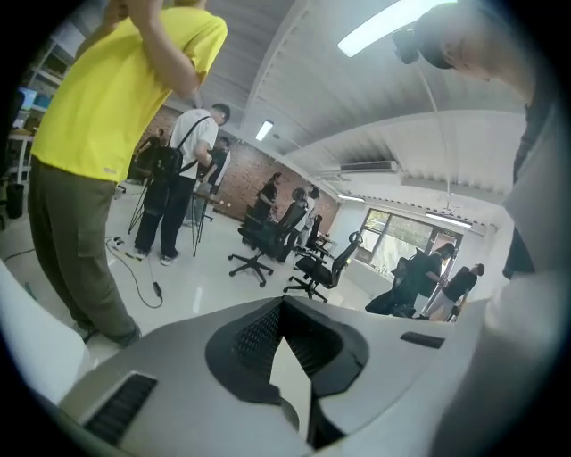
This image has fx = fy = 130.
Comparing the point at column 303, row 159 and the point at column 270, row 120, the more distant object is the point at column 303, row 159.
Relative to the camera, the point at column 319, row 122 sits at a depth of 7.6 feet.
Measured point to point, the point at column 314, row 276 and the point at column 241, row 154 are 13.2 feet apart.
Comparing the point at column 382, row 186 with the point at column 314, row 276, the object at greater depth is the point at column 382, row 186.
